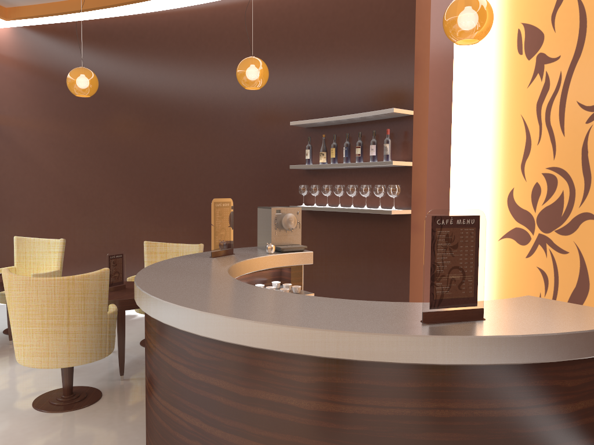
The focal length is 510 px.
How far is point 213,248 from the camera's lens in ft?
11.9

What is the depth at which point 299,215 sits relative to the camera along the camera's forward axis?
13.5 feet

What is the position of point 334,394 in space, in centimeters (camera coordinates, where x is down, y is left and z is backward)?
(61, -13, -183)

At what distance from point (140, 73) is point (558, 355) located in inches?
241

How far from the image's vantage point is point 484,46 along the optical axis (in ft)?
15.7

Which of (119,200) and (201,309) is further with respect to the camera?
(119,200)

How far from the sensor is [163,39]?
21.1ft

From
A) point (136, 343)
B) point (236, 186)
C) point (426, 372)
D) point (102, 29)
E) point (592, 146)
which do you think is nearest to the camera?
point (426, 372)

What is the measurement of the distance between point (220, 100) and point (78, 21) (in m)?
2.45

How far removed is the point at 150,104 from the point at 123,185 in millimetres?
1121

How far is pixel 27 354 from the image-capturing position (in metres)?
3.51

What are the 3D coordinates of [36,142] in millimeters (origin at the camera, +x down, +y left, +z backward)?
(-1108, 3621, -7144)

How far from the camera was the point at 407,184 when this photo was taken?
4.57 m

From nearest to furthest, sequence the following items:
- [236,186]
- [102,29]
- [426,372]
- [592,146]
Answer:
[426,372] → [592,146] → [236,186] → [102,29]

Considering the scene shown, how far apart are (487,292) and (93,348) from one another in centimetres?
343

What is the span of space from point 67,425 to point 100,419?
0.68 ft

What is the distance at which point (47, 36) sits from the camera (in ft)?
22.9

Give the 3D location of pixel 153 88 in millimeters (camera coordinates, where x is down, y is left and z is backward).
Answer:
(-1705, 1823, -6531)

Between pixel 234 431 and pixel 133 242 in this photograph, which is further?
pixel 133 242

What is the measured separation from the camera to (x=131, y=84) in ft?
21.8

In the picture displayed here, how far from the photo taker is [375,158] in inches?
184

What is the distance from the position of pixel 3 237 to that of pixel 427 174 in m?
5.96

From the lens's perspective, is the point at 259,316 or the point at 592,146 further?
the point at 592,146
